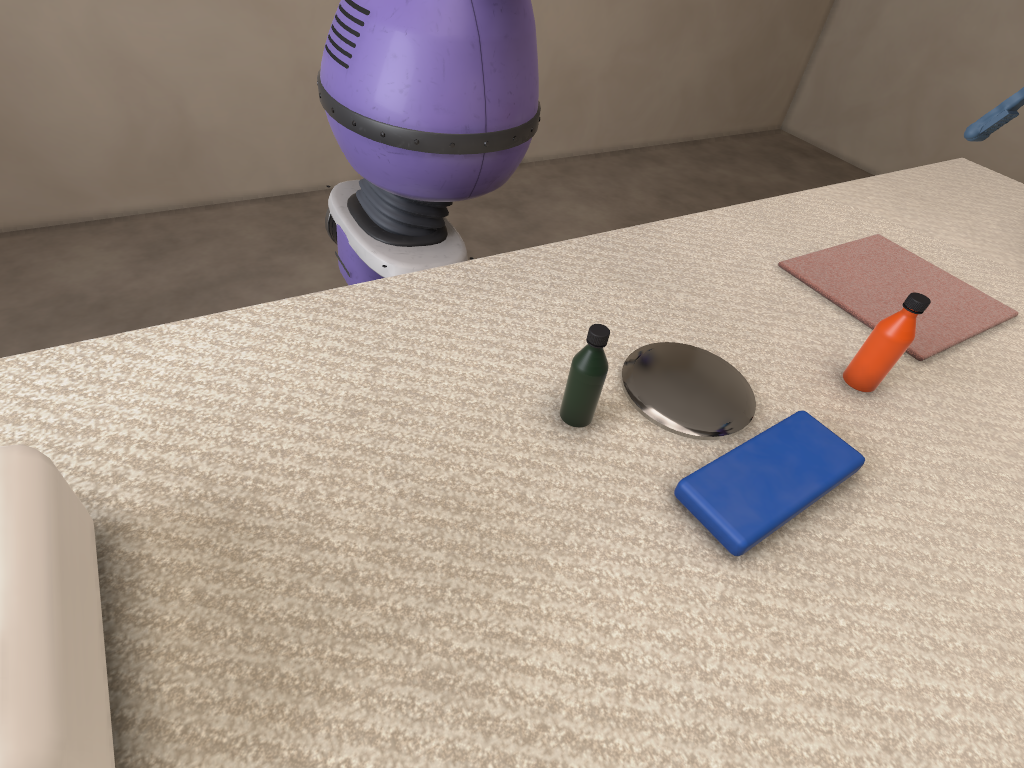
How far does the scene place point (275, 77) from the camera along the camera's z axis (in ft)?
6.938

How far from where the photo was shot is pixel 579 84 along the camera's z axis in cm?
278.2

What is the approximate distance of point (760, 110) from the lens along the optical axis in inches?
139.79

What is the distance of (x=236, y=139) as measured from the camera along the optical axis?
2.184 meters

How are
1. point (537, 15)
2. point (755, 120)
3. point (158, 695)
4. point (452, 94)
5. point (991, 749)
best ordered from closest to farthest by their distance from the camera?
point (158, 695)
point (991, 749)
point (452, 94)
point (537, 15)
point (755, 120)

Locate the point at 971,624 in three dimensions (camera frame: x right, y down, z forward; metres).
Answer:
(0.430, 0.225, 0.534)

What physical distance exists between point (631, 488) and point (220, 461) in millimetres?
420

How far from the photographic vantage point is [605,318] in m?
0.815

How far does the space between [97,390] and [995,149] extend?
3.787 metres

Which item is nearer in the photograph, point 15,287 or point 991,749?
point 991,749

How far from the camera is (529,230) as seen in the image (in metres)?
2.426

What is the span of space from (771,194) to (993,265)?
2104 mm

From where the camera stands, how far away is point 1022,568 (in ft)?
1.920

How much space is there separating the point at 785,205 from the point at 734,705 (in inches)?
39.86

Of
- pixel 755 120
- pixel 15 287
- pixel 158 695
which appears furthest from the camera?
pixel 755 120

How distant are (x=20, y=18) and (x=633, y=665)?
2.369 meters

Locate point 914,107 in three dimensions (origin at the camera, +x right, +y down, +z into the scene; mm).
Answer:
(2168, -1489, 3074)

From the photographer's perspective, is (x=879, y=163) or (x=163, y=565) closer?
(x=163, y=565)

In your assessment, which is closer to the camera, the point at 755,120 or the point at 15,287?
the point at 15,287

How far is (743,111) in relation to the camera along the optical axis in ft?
11.418

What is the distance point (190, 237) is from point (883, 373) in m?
2.224

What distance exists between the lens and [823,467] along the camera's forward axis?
61.7 centimetres

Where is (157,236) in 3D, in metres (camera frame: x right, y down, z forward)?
(-1.299, -0.540, 2.090)
